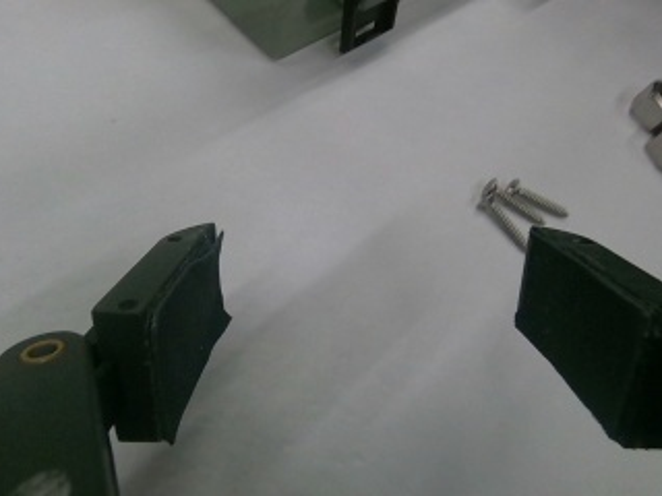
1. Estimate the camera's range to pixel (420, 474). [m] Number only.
0.115
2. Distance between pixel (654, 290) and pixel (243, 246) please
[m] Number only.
0.097
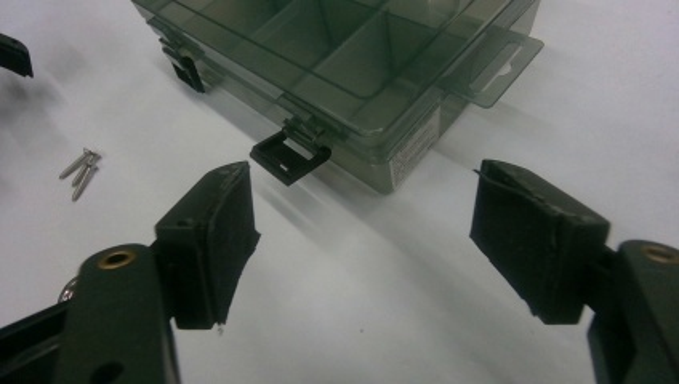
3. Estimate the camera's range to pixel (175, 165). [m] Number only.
0.199
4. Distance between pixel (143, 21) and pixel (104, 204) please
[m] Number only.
0.183
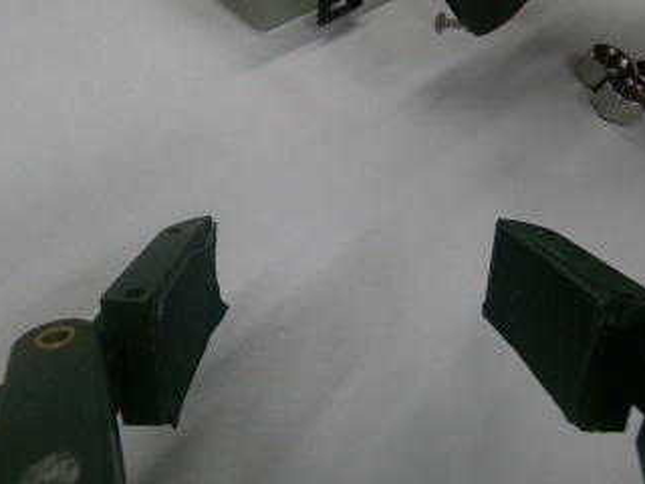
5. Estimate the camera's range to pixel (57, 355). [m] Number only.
0.060
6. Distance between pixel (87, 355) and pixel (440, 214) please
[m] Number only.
0.126
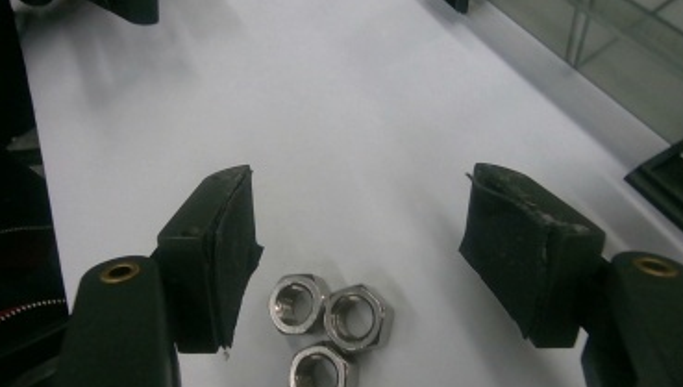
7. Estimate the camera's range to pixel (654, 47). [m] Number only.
0.103
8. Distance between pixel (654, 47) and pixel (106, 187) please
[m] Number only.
0.235
